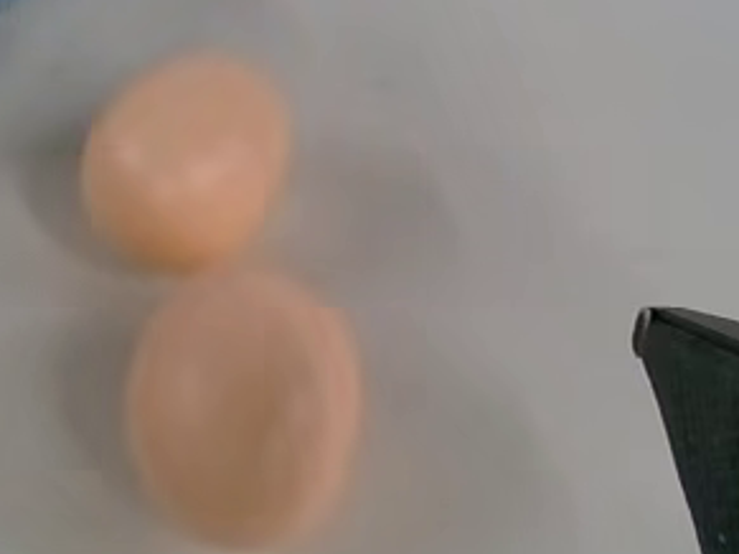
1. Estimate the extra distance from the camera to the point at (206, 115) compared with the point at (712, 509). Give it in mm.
117 mm
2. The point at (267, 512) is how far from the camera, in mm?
161 mm
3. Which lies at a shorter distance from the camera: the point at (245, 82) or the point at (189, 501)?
The point at (189, 501)
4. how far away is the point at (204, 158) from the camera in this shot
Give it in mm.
206 mm
